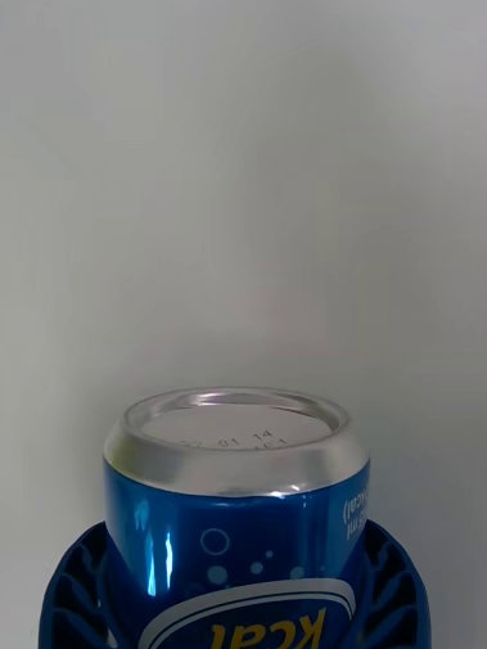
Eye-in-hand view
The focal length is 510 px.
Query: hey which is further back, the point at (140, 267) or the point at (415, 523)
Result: point at (140, 267)
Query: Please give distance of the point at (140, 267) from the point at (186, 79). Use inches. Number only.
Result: 2.2
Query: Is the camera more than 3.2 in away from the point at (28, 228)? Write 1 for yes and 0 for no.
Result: 1
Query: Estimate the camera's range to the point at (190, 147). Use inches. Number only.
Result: 5.7
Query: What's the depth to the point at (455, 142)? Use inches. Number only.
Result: 4.8
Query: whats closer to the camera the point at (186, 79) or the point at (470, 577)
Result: point at (470, 577)
